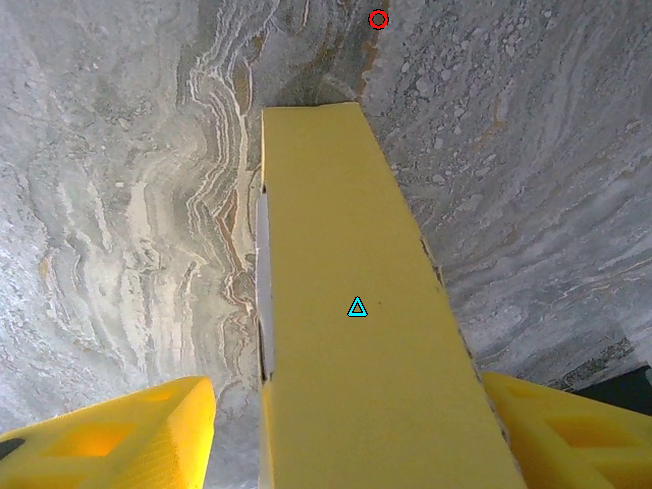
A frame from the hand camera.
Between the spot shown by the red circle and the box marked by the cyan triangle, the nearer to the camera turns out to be the box marked by the cyan triangle.
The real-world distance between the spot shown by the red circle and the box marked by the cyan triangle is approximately 8 cm.
